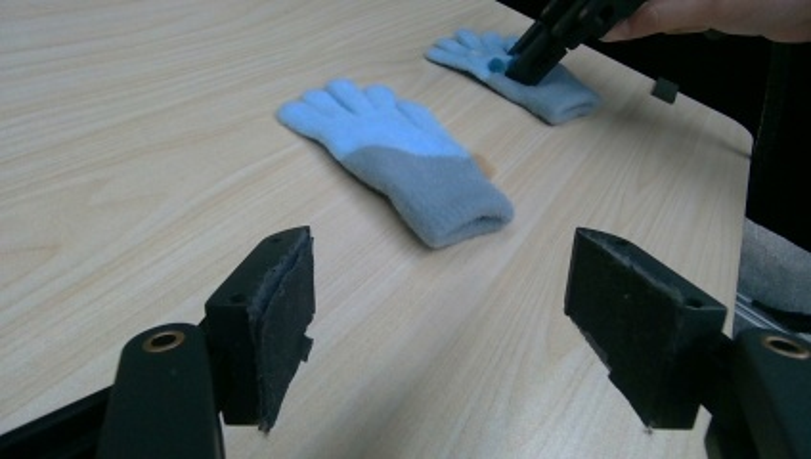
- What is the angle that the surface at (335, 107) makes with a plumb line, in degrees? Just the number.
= 82
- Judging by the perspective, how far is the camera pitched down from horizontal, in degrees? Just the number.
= 46
